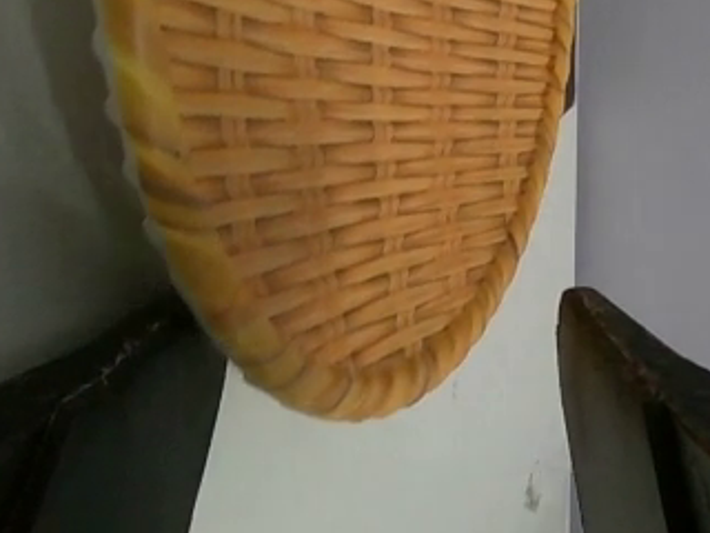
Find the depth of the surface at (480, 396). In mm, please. 291 mm
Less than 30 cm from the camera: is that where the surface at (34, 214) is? Yes
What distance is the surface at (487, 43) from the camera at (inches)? 8.6 in
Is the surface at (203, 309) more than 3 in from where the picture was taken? Yes
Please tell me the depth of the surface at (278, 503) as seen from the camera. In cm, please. 18.8 cm
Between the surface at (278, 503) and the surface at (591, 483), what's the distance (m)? 0.088 m
